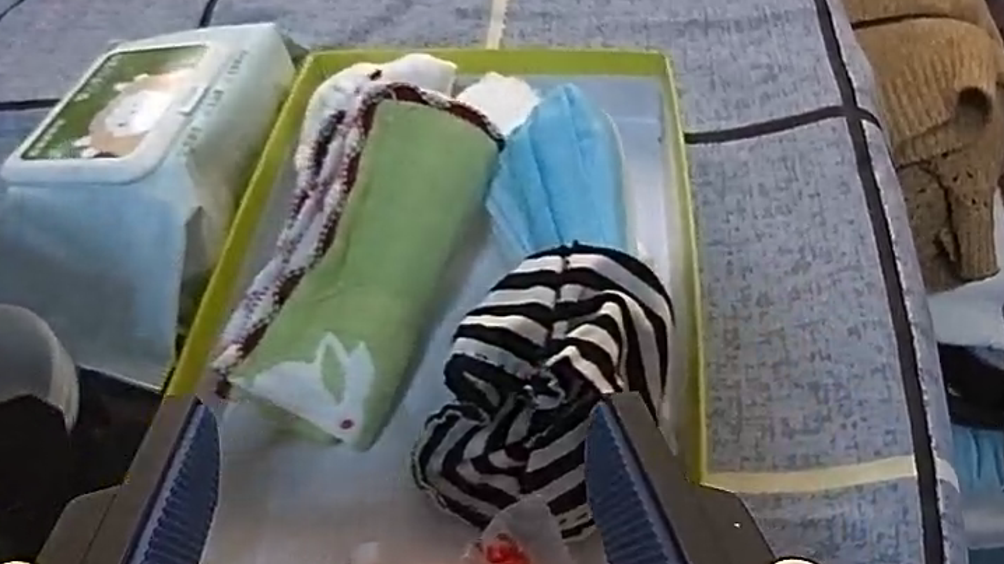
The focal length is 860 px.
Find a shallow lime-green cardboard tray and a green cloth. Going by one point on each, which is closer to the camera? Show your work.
Shallow lime-green cardboard tray: pixel (534, 65), depth: about 34.7 cm
Green cloth: pixel (340, 349), depth: about 25.1 cm
Compare the depths: 25.1 < 34.7
Closer to the camera: green cloth
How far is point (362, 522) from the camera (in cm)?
24.2
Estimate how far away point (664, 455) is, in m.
0.100
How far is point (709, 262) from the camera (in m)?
0.295
